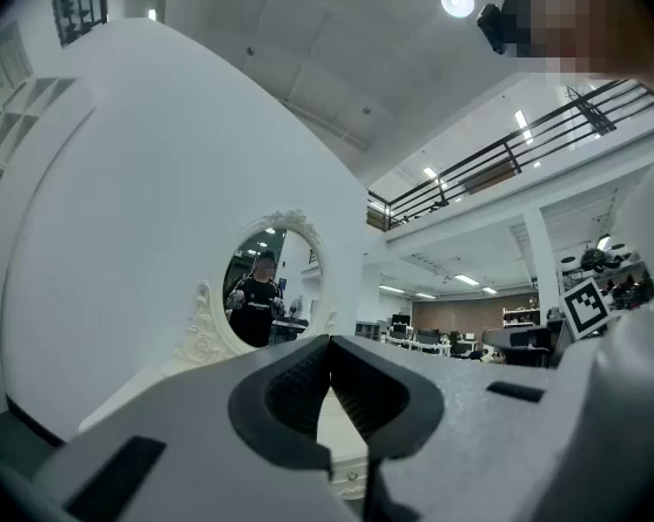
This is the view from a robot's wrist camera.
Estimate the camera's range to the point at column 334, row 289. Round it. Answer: The distance between the camera and the point at column 334, row 289 comes out to 0.9 metres.
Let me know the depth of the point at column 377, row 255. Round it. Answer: The distance between the lens and the point at column 377, row 255 is 3.7 metres.
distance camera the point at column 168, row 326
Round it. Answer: In this image, the depth of the point at column 168, row 326 is roughly 0.5 metres.
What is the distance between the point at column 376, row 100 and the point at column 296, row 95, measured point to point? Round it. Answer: The distance separating the point at column 376, row 100 and the point at column 296, row 95 is roughly 2.0 metres.
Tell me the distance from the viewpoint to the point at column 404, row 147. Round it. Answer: Relative to the camera, the point at column 404, row 147 sits at a depth of 3.5 metres.
